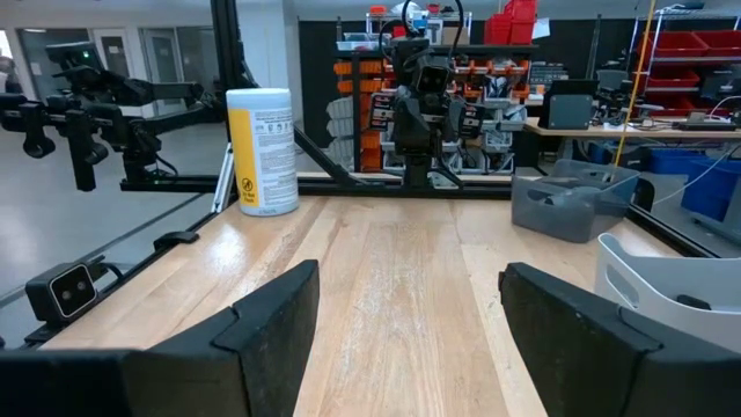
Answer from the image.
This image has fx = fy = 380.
the white bin near x=642, y=283 from fingertips, gripper axes = right: 20.4 cm; down: 10.4 cm; forward: 16.3 cm
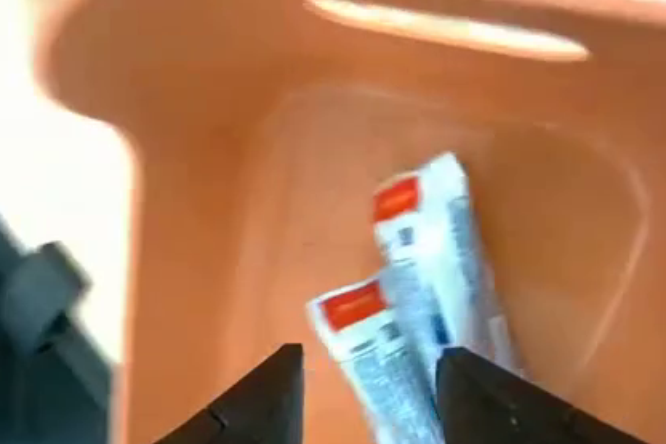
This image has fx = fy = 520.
the orange bin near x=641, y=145 from fingertips, gripper axes = right: 6.9 cm; up: 4.1 cm; forward: 3.5 cm
